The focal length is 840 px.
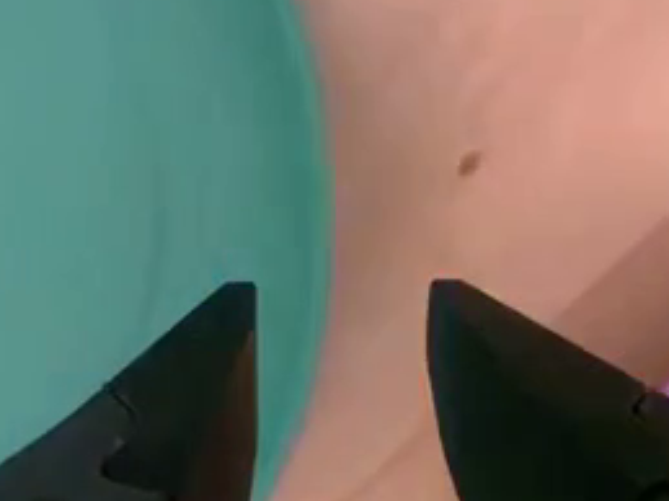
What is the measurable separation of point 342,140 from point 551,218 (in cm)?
4.7

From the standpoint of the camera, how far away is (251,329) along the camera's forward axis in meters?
0.091

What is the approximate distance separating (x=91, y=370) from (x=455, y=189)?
9.4 centimetres

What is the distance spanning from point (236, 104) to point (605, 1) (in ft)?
0.260

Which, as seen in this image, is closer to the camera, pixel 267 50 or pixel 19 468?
pixel 19 468

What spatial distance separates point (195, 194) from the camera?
0.607 feet

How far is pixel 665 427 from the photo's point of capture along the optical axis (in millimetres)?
70

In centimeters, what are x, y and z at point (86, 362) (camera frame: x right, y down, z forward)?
(-5.9, 2.6, 19.7)

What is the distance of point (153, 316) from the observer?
19.2 centimetres

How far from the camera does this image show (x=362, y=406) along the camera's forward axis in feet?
0.641

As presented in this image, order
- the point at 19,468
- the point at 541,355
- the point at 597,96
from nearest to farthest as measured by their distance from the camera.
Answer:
the point at 19,468, the point at 541,355, the point at 597,96

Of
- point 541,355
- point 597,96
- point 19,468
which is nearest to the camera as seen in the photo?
point 19,468

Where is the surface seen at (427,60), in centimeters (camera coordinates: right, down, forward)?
(1.9, -4.0, 17.7)

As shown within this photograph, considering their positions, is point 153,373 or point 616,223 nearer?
point 153,373

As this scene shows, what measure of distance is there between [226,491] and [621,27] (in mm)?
135

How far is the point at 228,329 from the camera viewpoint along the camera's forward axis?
8.9 centimetres

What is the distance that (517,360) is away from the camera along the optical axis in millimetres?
83

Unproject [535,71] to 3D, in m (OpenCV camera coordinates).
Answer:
(0.041, -0.038, 0.176)

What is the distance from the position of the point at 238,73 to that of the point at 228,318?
3.89 inches

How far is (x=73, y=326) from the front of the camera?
0.195 metres

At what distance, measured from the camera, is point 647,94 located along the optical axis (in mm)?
176
